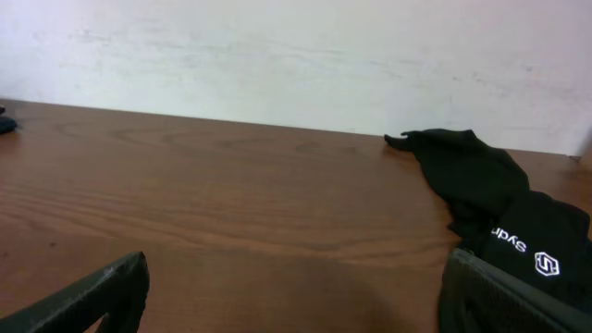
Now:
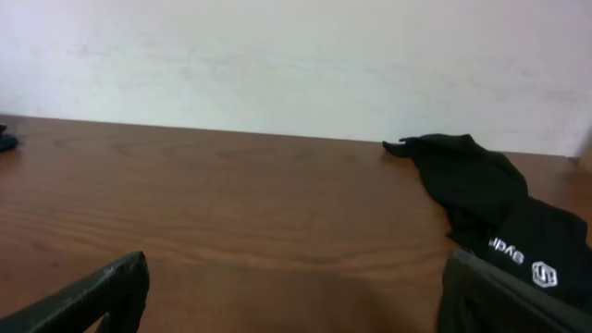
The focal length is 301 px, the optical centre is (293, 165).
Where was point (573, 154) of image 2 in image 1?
[575, 153]
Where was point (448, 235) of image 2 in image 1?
[449, 227]
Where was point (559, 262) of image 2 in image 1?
[561, 253]
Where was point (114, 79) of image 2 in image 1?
[115, 65]
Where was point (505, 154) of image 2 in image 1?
[507, 150]
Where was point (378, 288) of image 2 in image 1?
[379, 275]
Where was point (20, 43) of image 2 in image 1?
[21, 25]
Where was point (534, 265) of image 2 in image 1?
[536, 254]
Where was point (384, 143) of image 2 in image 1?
[386, 137]
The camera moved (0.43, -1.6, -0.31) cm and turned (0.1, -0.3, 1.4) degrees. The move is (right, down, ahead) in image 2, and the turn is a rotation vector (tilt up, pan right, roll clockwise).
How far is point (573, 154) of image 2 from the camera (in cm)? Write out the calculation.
Same point in image 1: (575, 153)
Lens distortion: small
Corrected for the turn = (575, 153) rotated by (-0.1, 0.3, -1.4) degrees = (578, 147)
Disparity in y = 147 - 154 = -7 px, too small to triangulate
Estimated depth ~ 60.9 cm
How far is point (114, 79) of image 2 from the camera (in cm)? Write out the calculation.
Same point in image 1: (115, 65)
Lens distortion: small
Corrected for the turn = (115, 65) rotated by (-0.1, 0.3, -1.4) degrees = (115, 70)
Disparity in y = 70 - 79 = -9 px, too small to triangulate
Estimated depth ~ 58.9 cm
